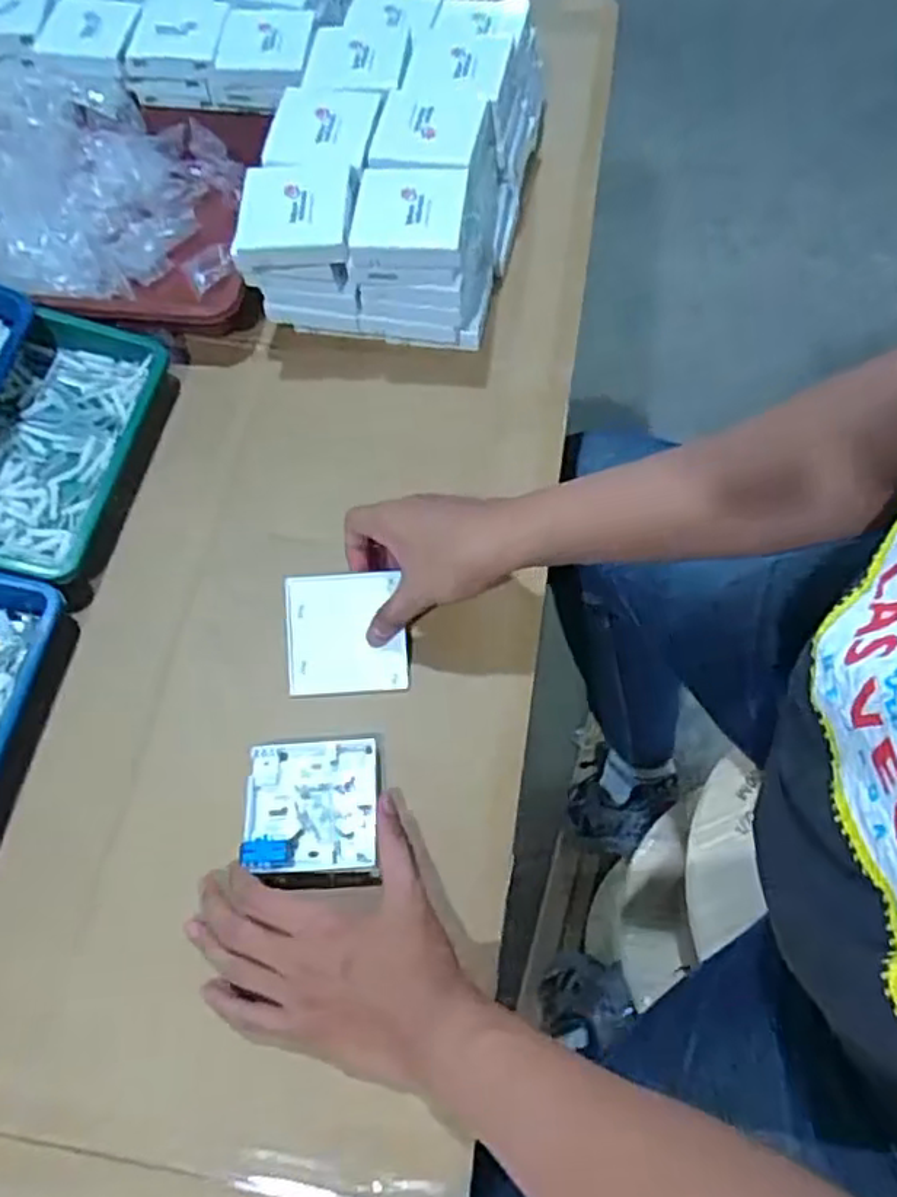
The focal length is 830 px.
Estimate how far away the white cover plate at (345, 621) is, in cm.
59.8
